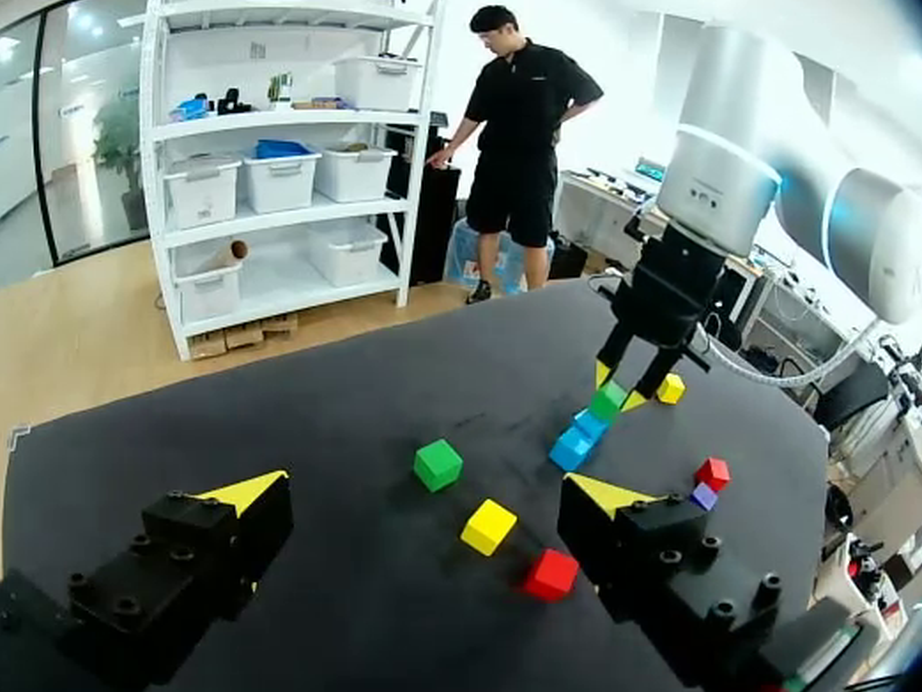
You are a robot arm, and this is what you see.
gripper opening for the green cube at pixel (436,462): 4.0 cm.
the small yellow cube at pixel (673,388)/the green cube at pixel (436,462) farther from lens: The small yellow cube.
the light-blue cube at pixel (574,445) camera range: 33.5 cm.
